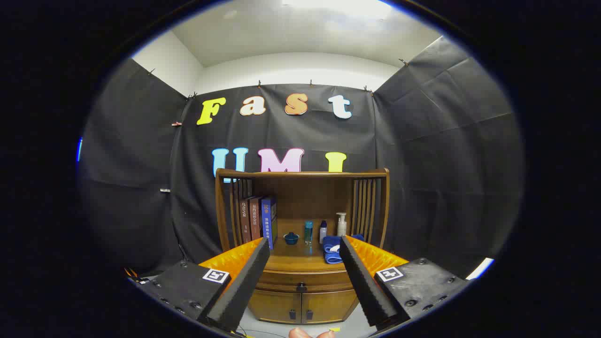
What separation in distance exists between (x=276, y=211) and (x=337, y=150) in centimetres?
73.9

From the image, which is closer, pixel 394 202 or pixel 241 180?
pixel 241 180

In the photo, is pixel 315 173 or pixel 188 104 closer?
pixel 315 173

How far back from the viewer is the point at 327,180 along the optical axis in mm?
824

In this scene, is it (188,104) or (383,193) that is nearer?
(383,193)

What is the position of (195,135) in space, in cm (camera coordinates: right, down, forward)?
(-103.8, -43.2, 116.3)

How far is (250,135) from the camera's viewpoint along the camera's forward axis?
1.194 meters

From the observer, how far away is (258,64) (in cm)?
130.7

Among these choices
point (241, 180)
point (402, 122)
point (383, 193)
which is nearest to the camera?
point (383, 193)

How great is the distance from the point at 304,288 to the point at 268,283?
0.138 m

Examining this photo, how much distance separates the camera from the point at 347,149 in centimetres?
120.4

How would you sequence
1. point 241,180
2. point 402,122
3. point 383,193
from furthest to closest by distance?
point 402,122
point 241,180
point 383,193

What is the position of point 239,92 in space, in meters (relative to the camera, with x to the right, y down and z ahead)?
(-0.651, -0.966, 1.247)

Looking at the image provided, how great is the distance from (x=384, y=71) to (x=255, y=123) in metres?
1.817

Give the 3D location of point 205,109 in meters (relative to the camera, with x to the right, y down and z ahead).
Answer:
(-1.008, -0.774, 1.208)

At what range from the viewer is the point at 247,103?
123.2 cm

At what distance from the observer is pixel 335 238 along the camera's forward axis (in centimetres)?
59.2

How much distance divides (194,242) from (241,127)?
133.1cm

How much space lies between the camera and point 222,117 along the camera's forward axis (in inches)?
47.40

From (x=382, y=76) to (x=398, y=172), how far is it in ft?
4.705

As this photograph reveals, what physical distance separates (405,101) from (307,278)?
1452mm

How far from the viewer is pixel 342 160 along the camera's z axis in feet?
3.904

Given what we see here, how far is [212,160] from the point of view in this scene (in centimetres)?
115.2
